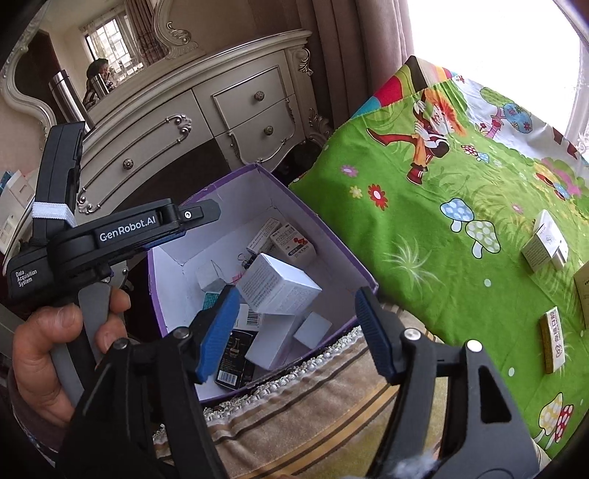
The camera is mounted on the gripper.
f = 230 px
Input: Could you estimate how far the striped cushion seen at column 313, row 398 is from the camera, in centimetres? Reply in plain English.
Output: In camera coordinates, the striped cushion seen at column 313, row 398 has a depth of 12.0 centimetres.
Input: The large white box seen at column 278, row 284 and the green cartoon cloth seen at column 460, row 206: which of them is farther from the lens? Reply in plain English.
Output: Depth comparison of the large white box seen at column 278, row 284 and the green cartoon cloth seen at column 460, row 206: the farther is the green cartoon cloth.
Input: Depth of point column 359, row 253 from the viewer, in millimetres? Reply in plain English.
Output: Along the camera's viewing axis, point column 359, row 253 is 243 millimetres out.
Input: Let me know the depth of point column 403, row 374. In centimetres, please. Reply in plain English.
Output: From where the picture was taken, point column 403, row 374 is about 5.8 centimetres away.
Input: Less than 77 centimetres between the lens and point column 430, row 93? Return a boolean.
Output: true
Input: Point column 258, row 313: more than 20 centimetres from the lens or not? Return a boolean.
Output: true
